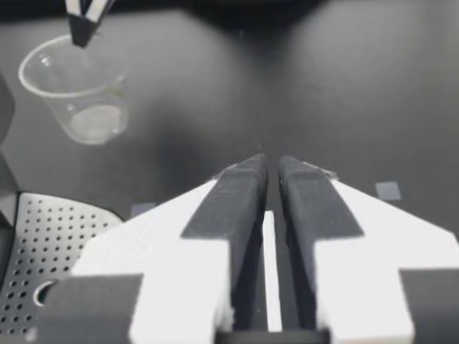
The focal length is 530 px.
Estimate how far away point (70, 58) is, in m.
0.488
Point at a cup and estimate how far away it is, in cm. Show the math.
Position in the image: (79, 83)
Endpoints: (45, 42), (124, 128)
Size in pixels = √((124 − 45)² + (128 − 42)²) = 117 px
True size ≈ 10.2 cm
Distance = focal length × true size ÷ size in pixels = 530 × 10.2 ÷ 117 = 46.2 cm
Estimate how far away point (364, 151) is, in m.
0.478
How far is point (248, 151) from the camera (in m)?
0.482
